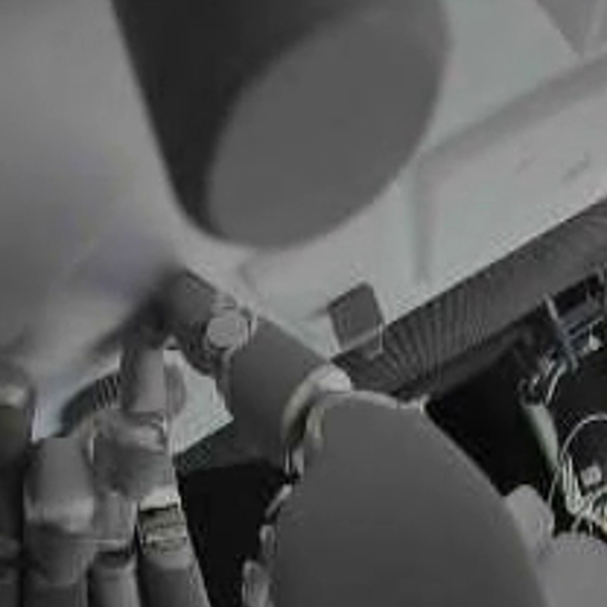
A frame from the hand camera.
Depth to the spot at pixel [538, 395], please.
About 45.2 inches.
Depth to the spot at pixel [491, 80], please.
About 4.2 inches.
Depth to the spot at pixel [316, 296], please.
About 6.2 inches.
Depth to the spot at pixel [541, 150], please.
About 5.4 inches.
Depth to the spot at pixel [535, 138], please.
About 5.0 inches.
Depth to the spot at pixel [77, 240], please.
About 2.7 inches.
